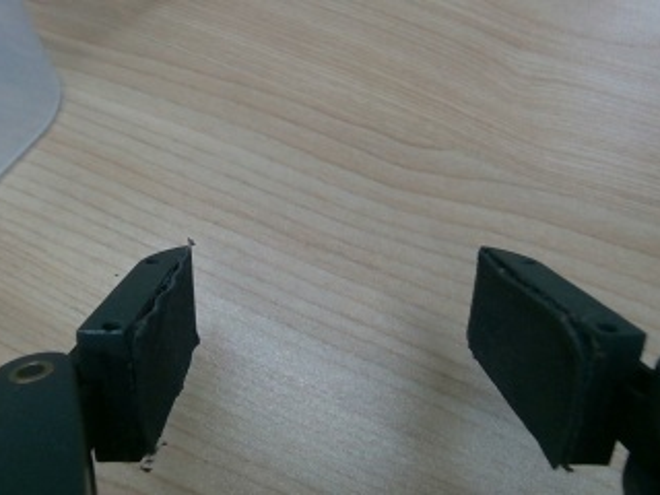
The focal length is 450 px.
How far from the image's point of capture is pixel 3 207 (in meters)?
0.125

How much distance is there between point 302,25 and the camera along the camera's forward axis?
175 millimetres

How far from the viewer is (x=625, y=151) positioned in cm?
15.9

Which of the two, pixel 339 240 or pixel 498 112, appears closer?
pixel 339 240

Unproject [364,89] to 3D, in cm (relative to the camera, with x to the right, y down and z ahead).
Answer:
(1.2, -5.6, 16.1)

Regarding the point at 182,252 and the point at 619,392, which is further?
the point at 182,252

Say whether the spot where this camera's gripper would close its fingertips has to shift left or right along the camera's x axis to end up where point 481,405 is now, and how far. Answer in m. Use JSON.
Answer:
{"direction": "right", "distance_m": 0.037}

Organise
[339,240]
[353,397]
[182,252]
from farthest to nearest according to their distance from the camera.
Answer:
[339,240] → [353,397] → [182,252]

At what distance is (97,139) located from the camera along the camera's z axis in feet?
0.459

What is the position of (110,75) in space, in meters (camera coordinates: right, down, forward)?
(-0.079, -0.062, 0.154)

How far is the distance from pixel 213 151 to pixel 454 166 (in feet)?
0.256

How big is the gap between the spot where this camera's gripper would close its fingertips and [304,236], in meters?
0.022

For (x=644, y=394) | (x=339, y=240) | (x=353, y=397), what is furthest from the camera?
(x=339, y=240)

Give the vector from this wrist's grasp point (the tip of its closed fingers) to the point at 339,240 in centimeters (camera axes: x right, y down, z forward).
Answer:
(0.3, -0.9, 1.9)

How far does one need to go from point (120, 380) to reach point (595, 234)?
13.8 cm

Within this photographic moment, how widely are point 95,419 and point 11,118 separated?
0.124 m

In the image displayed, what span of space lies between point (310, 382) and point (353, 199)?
57 mm

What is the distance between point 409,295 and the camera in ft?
0.411

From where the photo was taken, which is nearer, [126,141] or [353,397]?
[353,397]

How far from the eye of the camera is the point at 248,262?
125 mm

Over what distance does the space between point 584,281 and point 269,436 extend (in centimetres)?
9.8

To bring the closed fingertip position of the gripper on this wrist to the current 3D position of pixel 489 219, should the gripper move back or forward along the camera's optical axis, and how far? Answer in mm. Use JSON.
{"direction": "forward", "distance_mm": 27}

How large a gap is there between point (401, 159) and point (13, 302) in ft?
0.396

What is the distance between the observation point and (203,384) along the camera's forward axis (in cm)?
10.8

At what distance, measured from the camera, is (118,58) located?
6.21 inches

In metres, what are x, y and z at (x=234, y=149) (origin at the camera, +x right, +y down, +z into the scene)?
(-0.031, -0.032, 0.143)

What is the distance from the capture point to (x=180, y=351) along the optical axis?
0.083 meters
